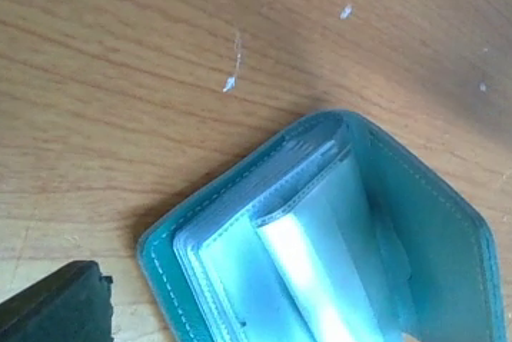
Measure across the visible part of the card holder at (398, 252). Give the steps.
Real size ≈ 8.8 cm
Opposite edges: (167, 321), (494, 257)
Size in the image = √((494 − 167)² + (321 − 257)²) = 333 px
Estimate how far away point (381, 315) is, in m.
0.18
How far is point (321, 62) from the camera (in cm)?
19.2
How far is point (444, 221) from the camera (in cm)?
14.9
